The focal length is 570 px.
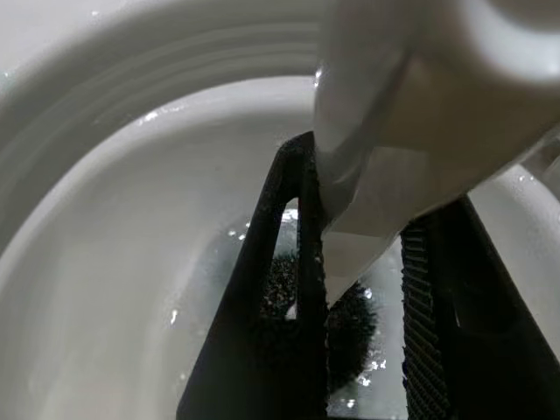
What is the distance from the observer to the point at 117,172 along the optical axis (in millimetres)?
254

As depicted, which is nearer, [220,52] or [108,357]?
[220,52]

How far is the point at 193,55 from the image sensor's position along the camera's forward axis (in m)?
0.236

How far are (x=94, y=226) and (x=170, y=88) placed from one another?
7.4 centimetres

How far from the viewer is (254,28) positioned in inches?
9.13

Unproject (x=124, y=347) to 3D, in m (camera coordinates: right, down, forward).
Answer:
(-0.078, 0.069, 0.290)

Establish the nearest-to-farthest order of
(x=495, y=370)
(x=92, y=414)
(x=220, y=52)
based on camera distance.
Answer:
1. (x=495, y=370)
2. (x=220, y=52)
3. (x=92, y=414)

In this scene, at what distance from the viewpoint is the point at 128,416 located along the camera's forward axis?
0.287m

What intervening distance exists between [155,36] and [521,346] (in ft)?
0.607

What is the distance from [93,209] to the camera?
0.855 feet

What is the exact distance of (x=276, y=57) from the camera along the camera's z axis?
0.241 metres

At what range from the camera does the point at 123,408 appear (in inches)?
11.28

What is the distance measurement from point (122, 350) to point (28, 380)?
48 mm

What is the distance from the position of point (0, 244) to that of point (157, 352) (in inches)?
4.03

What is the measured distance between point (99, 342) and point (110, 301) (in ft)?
0.067

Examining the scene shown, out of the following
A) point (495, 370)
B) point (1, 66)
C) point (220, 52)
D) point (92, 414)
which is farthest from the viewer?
point (92, 414)

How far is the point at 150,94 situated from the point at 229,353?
0.180 m

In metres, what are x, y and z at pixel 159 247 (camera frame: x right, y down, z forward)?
(-0.060, 0.019, 0.288)

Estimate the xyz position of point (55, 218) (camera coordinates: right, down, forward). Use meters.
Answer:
(-0.098, 0.003, 0.251)

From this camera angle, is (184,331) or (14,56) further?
(184,331)

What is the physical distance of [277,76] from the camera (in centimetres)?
24.5

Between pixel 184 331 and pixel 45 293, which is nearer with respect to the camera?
pixel 45 293

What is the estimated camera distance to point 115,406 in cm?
28.4
